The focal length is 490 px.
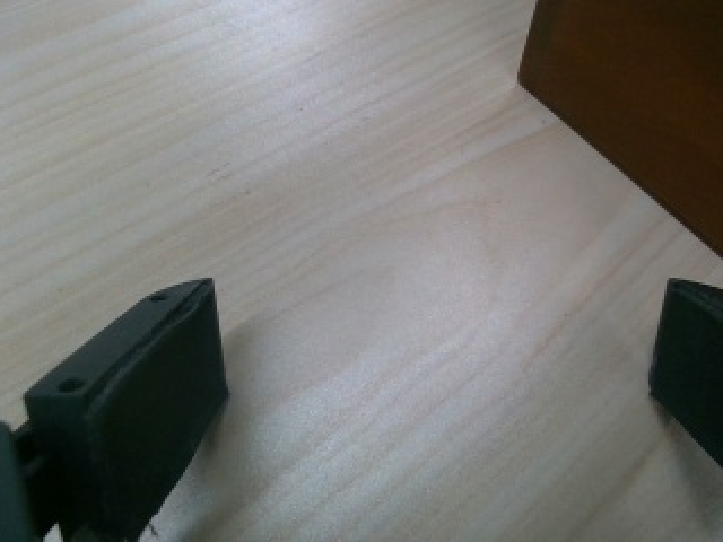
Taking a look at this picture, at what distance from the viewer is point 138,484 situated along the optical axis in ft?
0.219

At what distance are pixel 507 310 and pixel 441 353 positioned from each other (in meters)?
0.020

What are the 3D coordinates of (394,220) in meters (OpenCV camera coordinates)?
(0.009, -0.014, 0.133)

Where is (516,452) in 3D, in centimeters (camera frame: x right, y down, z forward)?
(3.4, 4.0, 10.7)

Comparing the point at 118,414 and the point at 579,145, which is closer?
the point at 118,414

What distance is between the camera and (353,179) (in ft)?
0.454

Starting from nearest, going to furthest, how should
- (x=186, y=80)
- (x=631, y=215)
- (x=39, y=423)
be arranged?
(x=39, y=423) < (x=631, y=215) < (x=186, y=80)

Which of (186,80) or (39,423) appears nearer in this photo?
(39,423)

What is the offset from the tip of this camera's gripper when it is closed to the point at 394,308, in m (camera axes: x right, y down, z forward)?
(-0.007, 0.002, 0.009)

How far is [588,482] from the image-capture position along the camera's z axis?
10.3cm

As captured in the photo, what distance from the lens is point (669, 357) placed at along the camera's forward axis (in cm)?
8.7

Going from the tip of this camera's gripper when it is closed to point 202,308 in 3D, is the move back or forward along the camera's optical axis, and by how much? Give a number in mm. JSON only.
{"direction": "back", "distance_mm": 30}

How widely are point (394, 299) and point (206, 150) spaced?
0.229ft

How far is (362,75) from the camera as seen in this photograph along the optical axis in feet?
0.509

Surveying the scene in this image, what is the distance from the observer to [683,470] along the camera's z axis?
0.104 meters

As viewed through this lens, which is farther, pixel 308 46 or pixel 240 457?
pixel 308 46

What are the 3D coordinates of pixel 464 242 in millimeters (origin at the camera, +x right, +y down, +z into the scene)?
(28, -8, 130)

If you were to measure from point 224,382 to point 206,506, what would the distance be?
26 millimetres

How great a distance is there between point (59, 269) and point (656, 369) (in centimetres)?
14.3

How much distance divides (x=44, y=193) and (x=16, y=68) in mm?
53

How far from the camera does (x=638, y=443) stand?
0.350ft

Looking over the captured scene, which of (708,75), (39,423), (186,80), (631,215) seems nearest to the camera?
(39,423)

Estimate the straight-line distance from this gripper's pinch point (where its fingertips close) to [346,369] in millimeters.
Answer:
25

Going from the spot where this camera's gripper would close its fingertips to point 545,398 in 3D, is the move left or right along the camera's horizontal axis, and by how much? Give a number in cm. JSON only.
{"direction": "right", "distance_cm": 2.7}

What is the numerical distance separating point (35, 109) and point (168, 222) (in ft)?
0.197

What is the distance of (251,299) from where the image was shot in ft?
0.406

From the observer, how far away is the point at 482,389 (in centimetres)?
11.3
